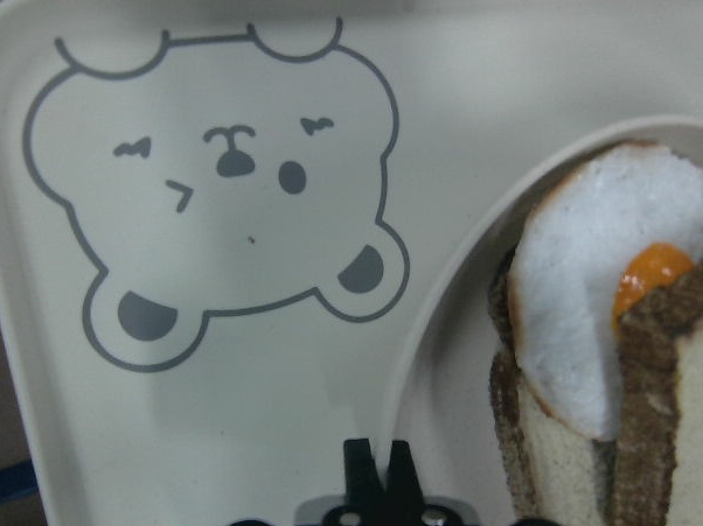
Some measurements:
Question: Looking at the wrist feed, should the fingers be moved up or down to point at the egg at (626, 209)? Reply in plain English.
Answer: That's a move up.

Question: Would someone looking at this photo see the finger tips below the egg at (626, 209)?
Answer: Yes.

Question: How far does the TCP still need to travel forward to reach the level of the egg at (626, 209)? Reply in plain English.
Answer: It's 0.9 cm.

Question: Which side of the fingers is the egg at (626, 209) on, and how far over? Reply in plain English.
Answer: Looks like 7.5 cm right.

